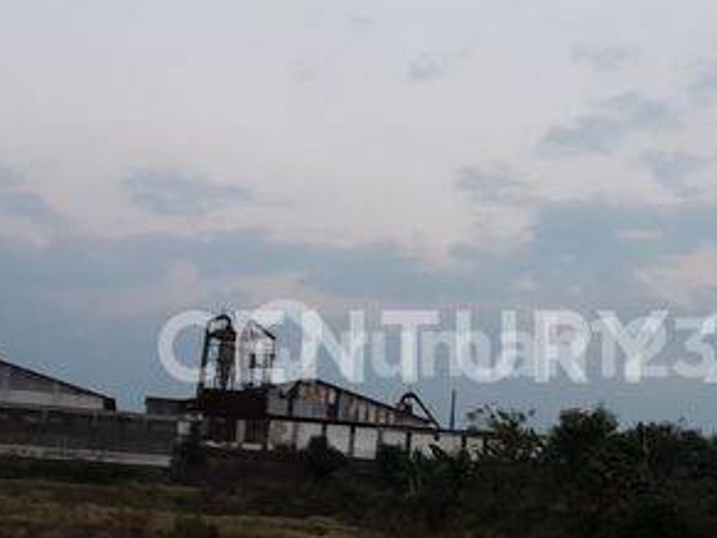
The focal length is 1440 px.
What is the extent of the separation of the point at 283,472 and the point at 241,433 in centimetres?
1014

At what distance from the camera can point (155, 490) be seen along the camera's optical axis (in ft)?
161

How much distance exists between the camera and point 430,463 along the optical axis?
52286 millimetres

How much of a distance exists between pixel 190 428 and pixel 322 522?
22457mm

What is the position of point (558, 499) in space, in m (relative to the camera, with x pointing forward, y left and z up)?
(39.20, -5.50, -6.36)

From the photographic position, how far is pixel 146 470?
5697 centimetres

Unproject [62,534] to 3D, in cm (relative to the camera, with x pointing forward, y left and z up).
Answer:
(3313, 668, -603)

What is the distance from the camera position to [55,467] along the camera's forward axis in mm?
53981

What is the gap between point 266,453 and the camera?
61942mm

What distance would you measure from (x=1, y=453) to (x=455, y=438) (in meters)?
20.9

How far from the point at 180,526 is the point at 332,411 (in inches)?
1617

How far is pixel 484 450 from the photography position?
52081 mm

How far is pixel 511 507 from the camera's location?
40.2 metres

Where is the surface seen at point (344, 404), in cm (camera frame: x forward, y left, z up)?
(7863, 71, -737)

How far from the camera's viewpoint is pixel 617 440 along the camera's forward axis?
41.7 m

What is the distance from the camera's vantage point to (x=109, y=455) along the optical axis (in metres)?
58.5
